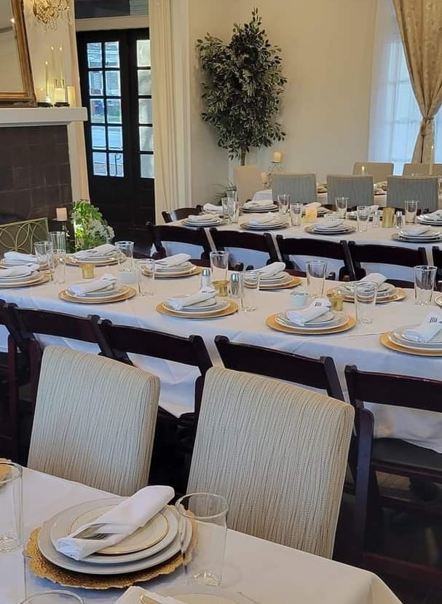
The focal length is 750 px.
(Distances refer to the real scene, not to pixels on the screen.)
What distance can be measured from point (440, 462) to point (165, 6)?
6420 mm

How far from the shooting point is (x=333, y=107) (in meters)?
7.94

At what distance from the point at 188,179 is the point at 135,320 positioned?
5329 millimetres

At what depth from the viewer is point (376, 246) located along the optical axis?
3730mm

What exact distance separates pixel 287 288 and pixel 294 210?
150 centimetres

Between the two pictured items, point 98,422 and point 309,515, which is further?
point 98,422

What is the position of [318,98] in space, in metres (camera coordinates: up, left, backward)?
(2.06, -1.00, -8.02)

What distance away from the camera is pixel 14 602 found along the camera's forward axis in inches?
43.8

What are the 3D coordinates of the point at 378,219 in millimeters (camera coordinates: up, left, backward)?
(487, -943, -4608)

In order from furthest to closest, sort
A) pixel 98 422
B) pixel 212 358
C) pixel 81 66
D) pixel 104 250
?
pixel 81 66 → pixel 104 250 → pixel 212 358 → pixel 98 422

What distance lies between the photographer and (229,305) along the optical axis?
9.25 feet

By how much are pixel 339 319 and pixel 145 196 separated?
6.30m

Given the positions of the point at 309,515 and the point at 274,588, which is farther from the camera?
the point at 309,515

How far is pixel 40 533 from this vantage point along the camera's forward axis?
4.23 feet

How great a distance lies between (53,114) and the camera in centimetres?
579

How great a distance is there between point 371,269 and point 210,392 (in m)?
2.53

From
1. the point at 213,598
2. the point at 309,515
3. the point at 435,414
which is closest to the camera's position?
the point at 213,598

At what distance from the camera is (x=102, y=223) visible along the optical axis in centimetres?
512

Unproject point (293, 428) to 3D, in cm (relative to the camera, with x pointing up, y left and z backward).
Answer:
(-26, -15, -154)

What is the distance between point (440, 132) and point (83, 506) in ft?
22.2

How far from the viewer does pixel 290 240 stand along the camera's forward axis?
3.91 metres

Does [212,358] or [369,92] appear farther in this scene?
[369,92]

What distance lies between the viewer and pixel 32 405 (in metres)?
2.97
